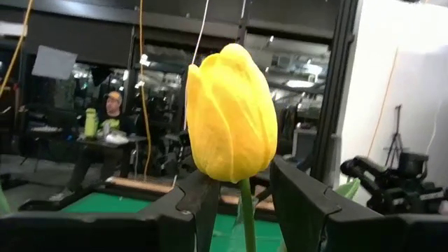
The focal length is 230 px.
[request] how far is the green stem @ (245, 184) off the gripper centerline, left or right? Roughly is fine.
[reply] 2 millimetres left.
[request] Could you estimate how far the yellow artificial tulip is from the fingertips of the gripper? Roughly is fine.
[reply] 38 millimetres.
